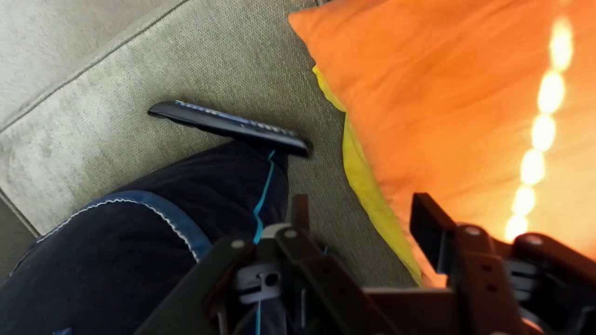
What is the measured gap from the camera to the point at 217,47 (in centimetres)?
43.7

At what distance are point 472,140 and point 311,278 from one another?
0.194 metres

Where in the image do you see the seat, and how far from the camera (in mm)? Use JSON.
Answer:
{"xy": [241, 61], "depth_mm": 439}

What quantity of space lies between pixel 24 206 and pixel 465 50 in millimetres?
647

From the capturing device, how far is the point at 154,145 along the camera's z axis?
1.573 ft

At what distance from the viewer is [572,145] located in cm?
21.8

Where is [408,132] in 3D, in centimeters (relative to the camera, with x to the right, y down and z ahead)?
(8.2, -2.9, 26.0)

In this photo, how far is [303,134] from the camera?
45.9cm

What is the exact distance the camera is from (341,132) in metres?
0.456

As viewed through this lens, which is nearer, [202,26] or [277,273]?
[277,273]

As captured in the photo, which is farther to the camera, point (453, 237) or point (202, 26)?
point (202, 26)

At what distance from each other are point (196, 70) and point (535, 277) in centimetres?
43.0

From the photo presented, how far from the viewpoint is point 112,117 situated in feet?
1.565

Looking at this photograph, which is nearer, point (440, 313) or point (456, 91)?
point (440, 313)

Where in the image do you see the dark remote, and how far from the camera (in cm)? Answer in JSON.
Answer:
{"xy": [232, 126], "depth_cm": 43.8}

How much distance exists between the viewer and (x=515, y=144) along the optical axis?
228mm

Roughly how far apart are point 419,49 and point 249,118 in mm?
260

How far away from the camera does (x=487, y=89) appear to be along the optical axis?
0.228 metres

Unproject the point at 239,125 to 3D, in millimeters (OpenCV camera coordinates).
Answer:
(-78, -57, 437)

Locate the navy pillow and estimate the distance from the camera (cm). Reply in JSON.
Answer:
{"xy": [228, 181], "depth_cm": 35.4}
